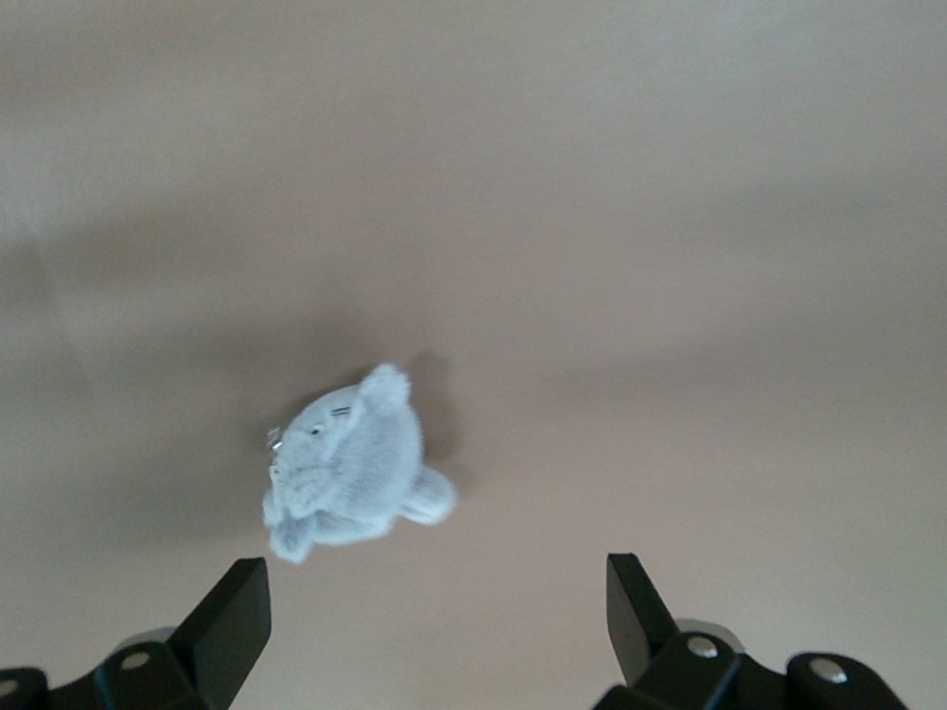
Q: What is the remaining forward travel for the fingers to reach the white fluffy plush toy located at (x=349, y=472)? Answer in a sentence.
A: The forward offset of the white fluffy plush toy located at (x=349, y=472) from the gripper's fingertips along the approach axis is 158mm.
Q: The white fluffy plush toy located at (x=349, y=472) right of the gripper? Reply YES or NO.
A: NO
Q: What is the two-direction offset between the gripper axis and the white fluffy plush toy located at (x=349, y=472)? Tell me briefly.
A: The gripper should go 59mm left and 24mm down.
